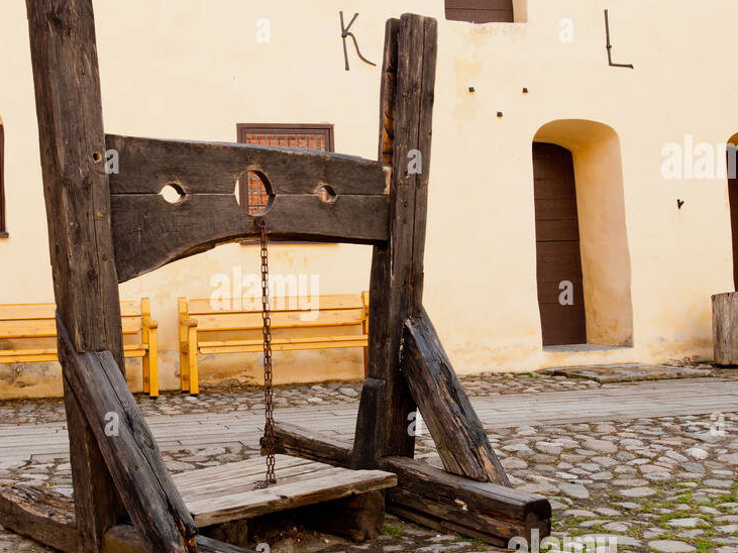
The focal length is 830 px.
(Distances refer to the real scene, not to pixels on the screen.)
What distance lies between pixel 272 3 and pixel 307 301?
3.31 m

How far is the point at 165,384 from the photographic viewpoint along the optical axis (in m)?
8.50

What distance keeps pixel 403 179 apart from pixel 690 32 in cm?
821

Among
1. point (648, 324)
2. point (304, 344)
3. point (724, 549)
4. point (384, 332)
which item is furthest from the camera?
point (648, 324)

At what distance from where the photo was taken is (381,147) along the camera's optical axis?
413cm

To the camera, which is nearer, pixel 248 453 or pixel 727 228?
pixel 248 453

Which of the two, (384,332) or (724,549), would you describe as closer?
(724,549)

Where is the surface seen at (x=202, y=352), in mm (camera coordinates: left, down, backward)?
(1691, 772, -8215)

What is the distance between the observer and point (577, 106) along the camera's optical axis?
407 inches

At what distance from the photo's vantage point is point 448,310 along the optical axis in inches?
379

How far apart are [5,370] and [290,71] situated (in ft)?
14.6

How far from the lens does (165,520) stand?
274 centimetres

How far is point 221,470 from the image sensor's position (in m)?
3.72

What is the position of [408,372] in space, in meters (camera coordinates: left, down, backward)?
(-0.18, 0.47, -4.03)

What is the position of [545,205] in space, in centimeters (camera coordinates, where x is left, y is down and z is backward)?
(-222, -89, -1105)

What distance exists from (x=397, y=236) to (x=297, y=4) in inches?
239

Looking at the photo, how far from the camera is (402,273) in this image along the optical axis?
410 centimetres

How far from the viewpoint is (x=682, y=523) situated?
152 inches

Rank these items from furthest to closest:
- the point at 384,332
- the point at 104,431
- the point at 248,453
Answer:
the point at 248,453 → the point at 384,332 → the point at 104,431

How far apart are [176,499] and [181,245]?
1.06 metres

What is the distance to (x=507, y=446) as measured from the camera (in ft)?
18.0

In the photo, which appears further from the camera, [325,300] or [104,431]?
[325,300]

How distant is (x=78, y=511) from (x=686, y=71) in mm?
9845
